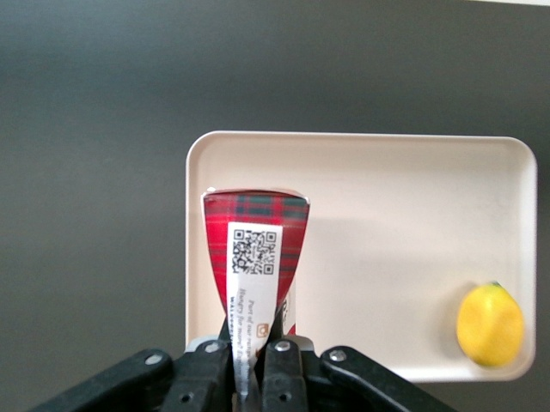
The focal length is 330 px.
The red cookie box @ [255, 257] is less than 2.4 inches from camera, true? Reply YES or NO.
NO
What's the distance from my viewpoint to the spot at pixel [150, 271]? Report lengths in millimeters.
353 millimeters
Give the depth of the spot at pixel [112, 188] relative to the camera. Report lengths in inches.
13.9 inches
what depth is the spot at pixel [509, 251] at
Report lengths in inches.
14.7 inches
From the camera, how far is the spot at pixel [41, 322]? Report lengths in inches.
13.6 inches
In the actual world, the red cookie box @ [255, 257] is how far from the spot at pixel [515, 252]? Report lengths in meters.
0.381 meters
